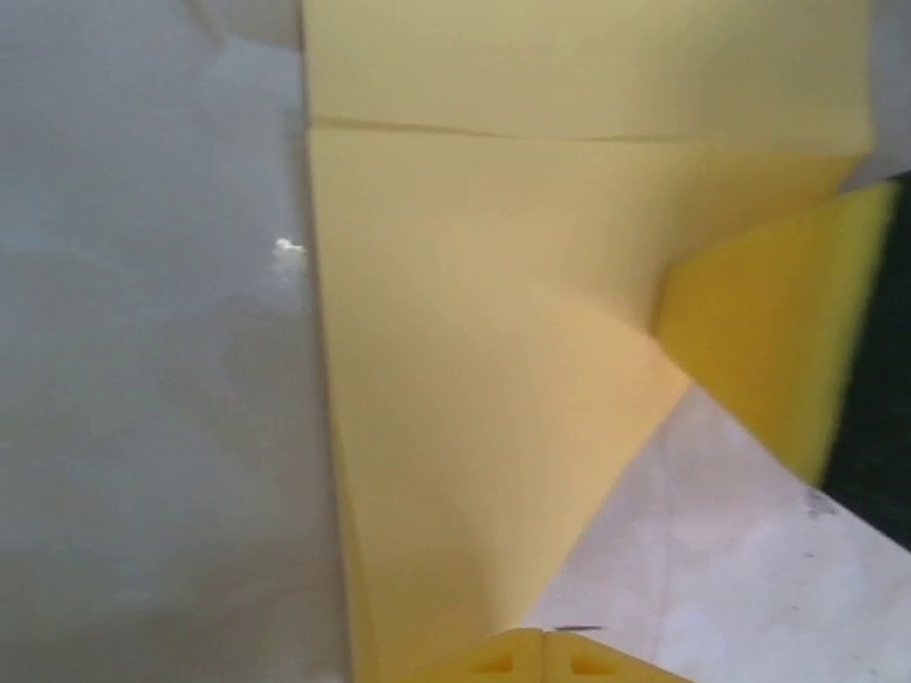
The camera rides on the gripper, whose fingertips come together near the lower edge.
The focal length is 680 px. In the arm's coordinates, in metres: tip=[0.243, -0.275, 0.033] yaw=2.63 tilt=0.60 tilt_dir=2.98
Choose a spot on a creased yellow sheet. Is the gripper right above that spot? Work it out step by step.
Creased yellow sheet: pixel (502, 377)
Spot straight below the gripper: (487, 611)
Offset right in the image ≈ 0.003 m
Offset up in the image ≈ 0.037 m
Image right, in the arm's axes = (cos(yaw), sin(yaw)) = (cos(2.63), sin(2.63)) = (-0.872, 0.490)
Image up, in the arm's axes = (-sin(yaw), cos(yaw)) = (-0.490, -0.872)
Move = offset right * image right + offset up * image up = 0.003 * (-0.872, 0.490) + 0.037 * (-0.490, -0.872) = (-0.021, -0.031) m
Goal = tip + move = (0.243, -0.275) + (-0.021, -0.031) = (0.222, -0.306) m
Distance to move = sqrt((-0.021)^2 + (-0.031)^2) = 0.037 m
Lined up (within 0.02 m)? 0.037 >= 0.02, so no
